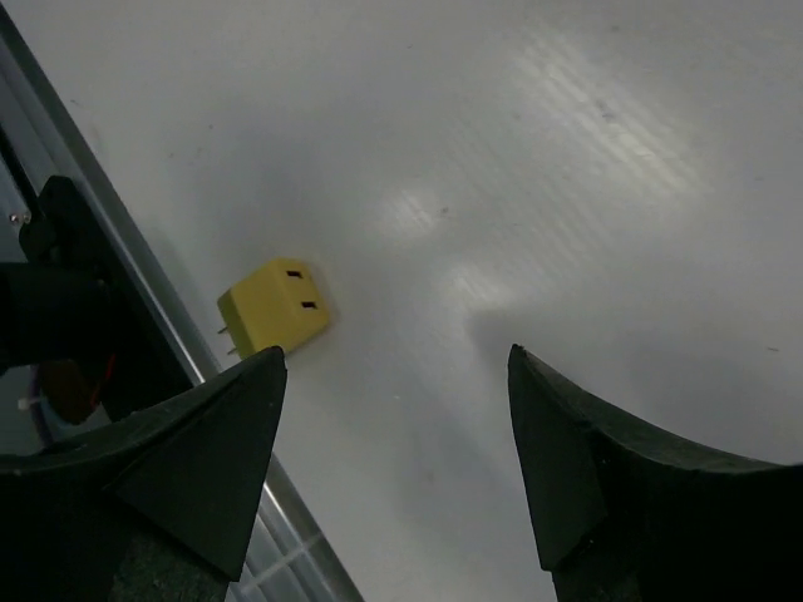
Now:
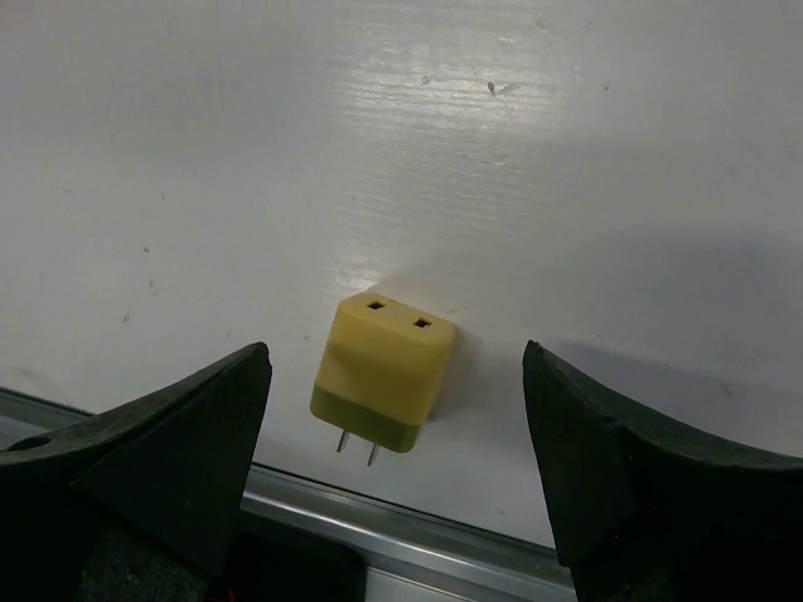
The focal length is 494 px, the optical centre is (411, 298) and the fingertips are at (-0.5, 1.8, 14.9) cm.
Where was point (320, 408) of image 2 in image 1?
[223, 304]
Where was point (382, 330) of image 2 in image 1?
[280, 293]
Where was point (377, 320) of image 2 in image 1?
[284, 287]
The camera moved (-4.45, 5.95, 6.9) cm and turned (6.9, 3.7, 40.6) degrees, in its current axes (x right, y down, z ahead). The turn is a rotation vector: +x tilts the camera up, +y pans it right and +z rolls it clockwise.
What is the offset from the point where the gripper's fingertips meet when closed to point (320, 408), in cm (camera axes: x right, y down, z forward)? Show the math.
Same point in image 1: (223, 304)
Lens distortion: small
With the camera's turn undone = (223, 304) rotated by (-6.9, -3.7, -40.6) degrees = (256, 499)
Parallax in y = 499 - 408 = 91 px
Pixels from centre = 499 - 298 = 201 px
Depth = (focal length * move down - pixels from centre * move ahead) / parallax = (494 * 5.95 - 201 * 6.9) / 91 = (2939.3 - 1386.9) / 91 = 1552.4 / 91 = 17.1 cm
Right of the camera = (x - centre x) * depth / focal length = (320 - 411) * 17.1 / 494 = -3.2 cm
Down from the camera = (y - centre y) * depth / focal length = (408 - 298) * 17.1 / 494 = 3.8 cm
Offset = (right, down, depth) - fingertips = (-3.2, 3.8, 17.1) - (-0.5, 1.8, 14.9) = (-2.7, 2.0, 2.2) cm
Would the fingertips close on that exact spot? no
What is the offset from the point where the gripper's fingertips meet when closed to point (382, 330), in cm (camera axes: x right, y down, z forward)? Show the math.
Same point in image 1: (280, 293)
Lens distortion: small
With the camera's turn undone = (280, 293) rotated by (-6.9, -3.7, -40.6) degrees = (295, 449)
Parallax in y = 449 - 330 = 119 px
Pixels from centre = 449 - 298 = 151 px
Depth = (focal length * move down - pixels from centre * move ahead) / parallax = (494 * 5.95 - 151 * 6.9) / 119 = (2939.3 - 1041.9) / 119 = 1897.4 / 119 = 15.9 cm
Right of the camera = (x - centre x) * depth / focal length = (382 - 411) * 15.9 / 494 = -0.9 cm
Down from the camera = (y - centre y) * depth / focal length = (330 - 298) * 15.9 / 494 = 1.0 cm
Offset = (right, down, depth) - fingertips = (-0.9, 1.0, 15.9) - (-0.5, 1.8, 14.9) = (-0.4, -0.8, 1.0) cm
Would the fingertips close on that exact spot? maybe
